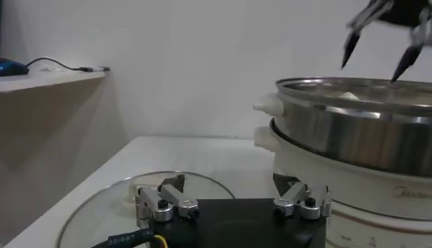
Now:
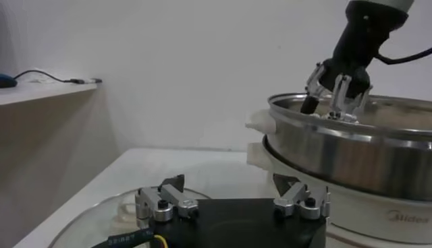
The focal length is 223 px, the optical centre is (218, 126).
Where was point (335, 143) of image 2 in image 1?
[343, 122]
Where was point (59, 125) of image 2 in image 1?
[69, 113]
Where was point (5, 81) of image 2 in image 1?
[17, 69]
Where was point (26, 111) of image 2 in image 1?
[37, 100]
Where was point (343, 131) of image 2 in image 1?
[351, 108]
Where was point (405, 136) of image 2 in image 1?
[414, 112]
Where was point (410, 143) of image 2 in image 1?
[419, 118]
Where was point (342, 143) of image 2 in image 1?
[350, 120]
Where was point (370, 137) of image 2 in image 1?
[379, 114]
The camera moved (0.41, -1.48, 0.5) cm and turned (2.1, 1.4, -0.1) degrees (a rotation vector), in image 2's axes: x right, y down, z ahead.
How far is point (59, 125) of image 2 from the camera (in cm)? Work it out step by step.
In image 1: (69, 113)
Lens distortion: small
Corrected for the turn = (69, 113) rotated by (-2.1, -1.4, 0.1) degrees = (61, 121)
Disparity in y = 121 − 125 = -4 px, too small to triangulate
Depth by eye ≈ 76.0 cm
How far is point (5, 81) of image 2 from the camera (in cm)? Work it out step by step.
In image 1: (17, 69)
Lens distortion: small
Corrected for the turn = (17, 69) rotated by (-2.1, -1.4, 0.1) degrees = (9, 76)
Disparity in y = 76 − 81 = -5 px, too small to triangulate
Depth by eye ≈ 50.3 cm
